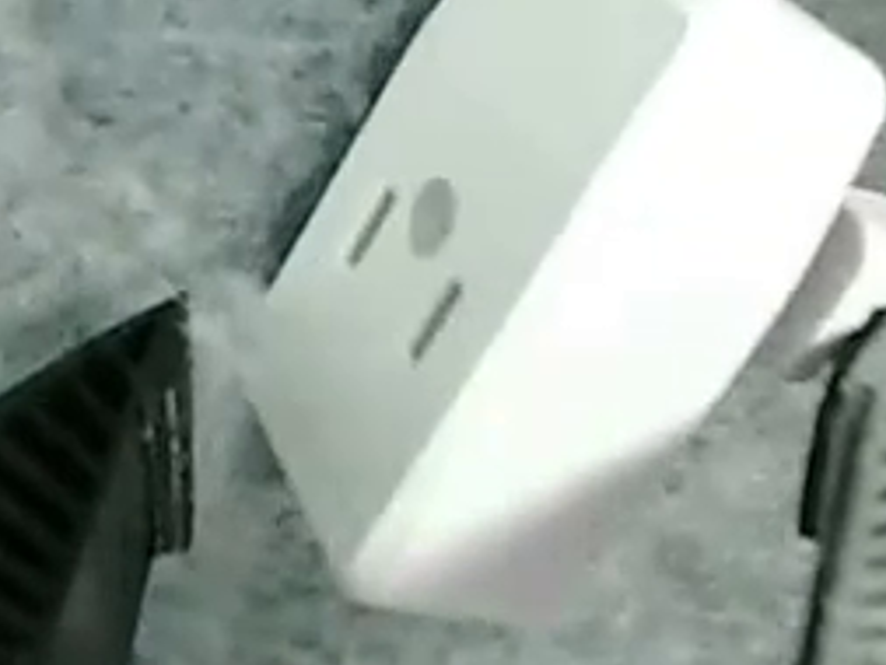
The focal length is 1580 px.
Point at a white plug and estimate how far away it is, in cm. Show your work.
Position in the image: (579, 201)
Opposite edges: (371, 114), (754, 348)
Size in pixels = sqrt((754 - 371)**2 + (348 - 114)**2) = 449 px
Actual size ~ 3.1 cm
Distance from the camera = focal length * actual size / size in pixels = 1580 * 3.1 / 449 = 10.9 cm
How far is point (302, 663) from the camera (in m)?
0.14
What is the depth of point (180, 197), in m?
0.12
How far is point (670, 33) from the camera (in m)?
0.10
